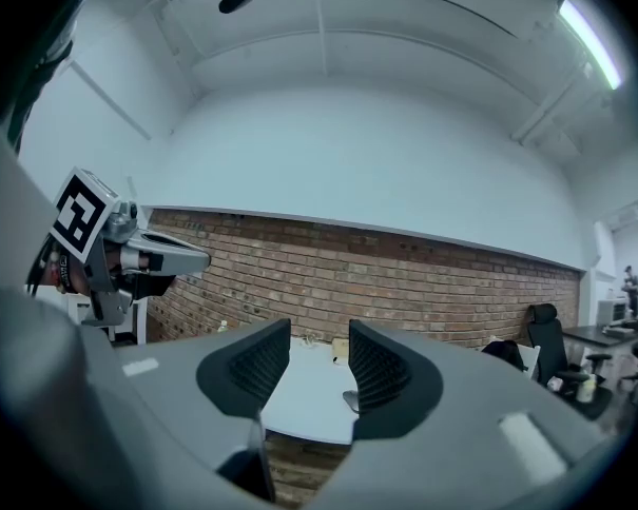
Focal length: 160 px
In the comparison between the point at (247,307) and the point at (418,201), the closer to the camera is the point at (418,201).
In the real scene, the point at (319,226) and the point at (418,201) are separated by six hundred three millimetres, point to point.
The distance from the camera to the point at (319,226) comes out to nine hundred sixty-four millimetres.
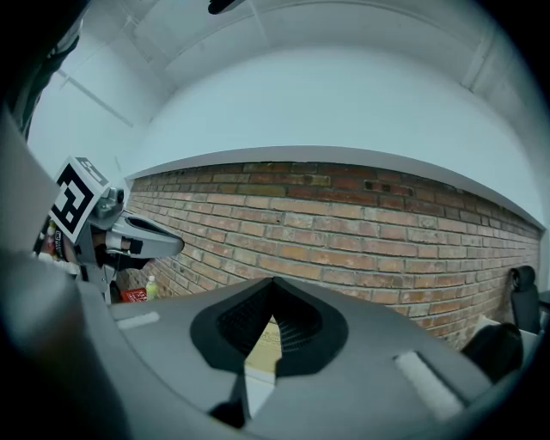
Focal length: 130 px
In the comparison between the point at (326,107) and the point at (165,267), the closer to the camera is the point at (326,107).
In the real scene, the point at (196,113) and the point at (165,267) are separated by one thousand twenty-seven millimetres, point to point.
The distance from the camera to the point at (314,181) comes out to four hundred ninety-seven millimetres.
